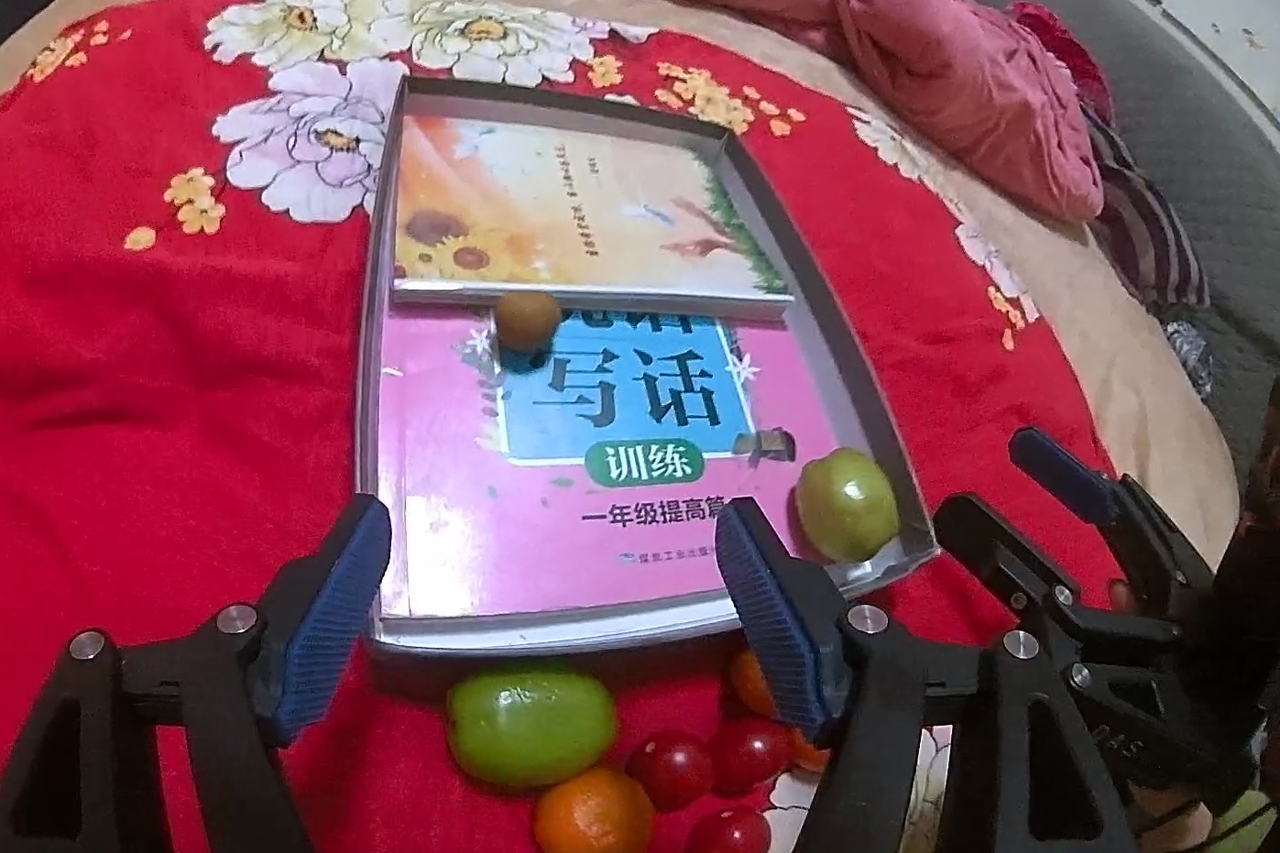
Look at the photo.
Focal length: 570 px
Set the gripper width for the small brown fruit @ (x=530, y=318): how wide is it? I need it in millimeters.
Roughly 26 mm
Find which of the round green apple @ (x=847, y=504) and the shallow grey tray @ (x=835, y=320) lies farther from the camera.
The shallow grey tray
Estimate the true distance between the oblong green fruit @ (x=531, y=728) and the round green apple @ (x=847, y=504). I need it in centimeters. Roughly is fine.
Roughly 14 cm
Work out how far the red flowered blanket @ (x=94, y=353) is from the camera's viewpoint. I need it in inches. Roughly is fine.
Roughly 7 in
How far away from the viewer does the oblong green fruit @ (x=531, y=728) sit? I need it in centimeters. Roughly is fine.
Roughly 13 cm
